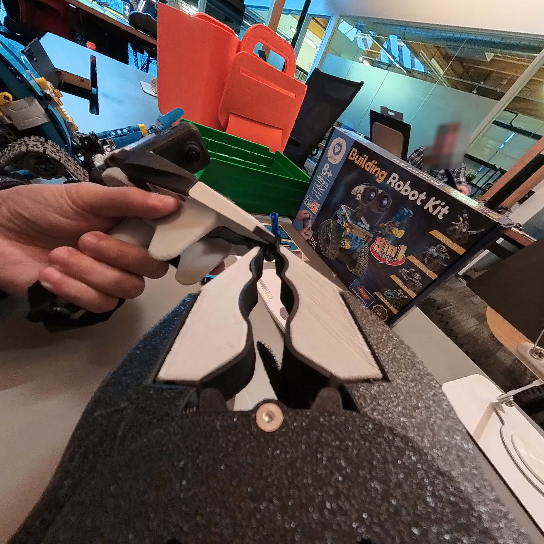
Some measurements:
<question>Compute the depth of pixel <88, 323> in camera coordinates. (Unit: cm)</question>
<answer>around 17.2 cm</answer>
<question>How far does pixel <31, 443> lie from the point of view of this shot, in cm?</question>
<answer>around 15.1 cm</answer>
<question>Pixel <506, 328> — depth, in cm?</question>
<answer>around 28.4 cm</answer>
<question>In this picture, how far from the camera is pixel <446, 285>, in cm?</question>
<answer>around 273.5 cm</answer>
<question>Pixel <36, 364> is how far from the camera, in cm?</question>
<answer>around 18.2 cm</answer>
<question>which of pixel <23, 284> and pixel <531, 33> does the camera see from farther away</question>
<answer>pixel <531, 33></answer>
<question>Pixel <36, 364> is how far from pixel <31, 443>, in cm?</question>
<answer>around 5.8 cm</answer>
